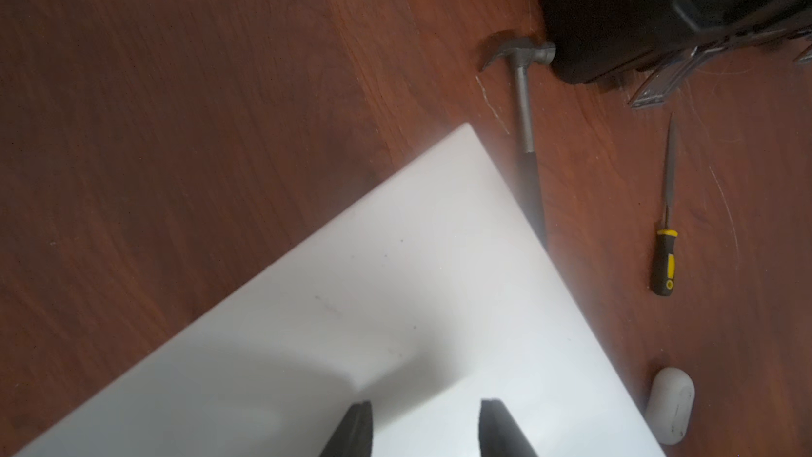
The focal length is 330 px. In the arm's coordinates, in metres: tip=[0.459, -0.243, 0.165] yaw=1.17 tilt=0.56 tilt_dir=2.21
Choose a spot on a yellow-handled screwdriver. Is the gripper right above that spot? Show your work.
Yellow-handled screwdriver: pixel (665, 263)
Spot straight below the gripper: (422, 392)
Error right in the picture ≈ 0.287 m
Error up in the picture ≈ 0.014 m
Picture right, in the arm's axes = (cos(yaw), sin(yaw)) = (cos(1.17), sin(1.17)) = (0.390, 0.921)
Picture up, in the arm's axes = (-sin(yaw), cos(yaw)) = (-0.921, 0.390)
Move = error right · picture right + error up · picture up = 0.287 · (0.390, 0.921) + 0.014 · (-0.921, 0.390) = (0.099, 0.270) m
New position = tip + move = (0.459, -0.243) + (0.099, 0.270) = (0.558, 0.027) m
Distance to move = √(0.099² + 0.270²) = 0.288 m
Lined up (within 0.02 m)? 0.288 ≥ 0.02, so no
